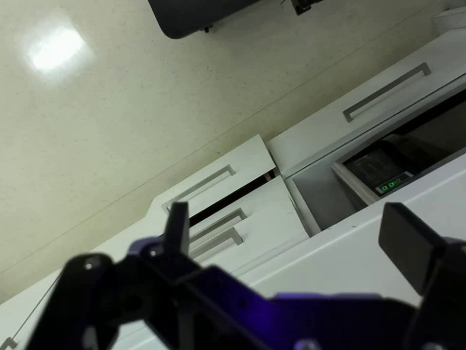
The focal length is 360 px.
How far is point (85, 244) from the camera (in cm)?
164.4
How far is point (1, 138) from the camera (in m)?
1.492
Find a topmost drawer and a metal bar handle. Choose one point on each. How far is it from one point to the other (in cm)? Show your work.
Topmost drawer: at (245, 163), depth ≈ 113.0 cm
Metal bar handle: at (422, 68), depth ≈ 100.1 cm
Difference in the image plane ≈ 55.1 cm
Depth difference = 113.0 - 100.1 = 12.9 cm
Distance = sqrt(difference in the image plane^2 + depth difference^2) = sqrt(55.1^2 + 12.9^2) = 56.6 cm
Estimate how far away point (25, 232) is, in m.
1.638
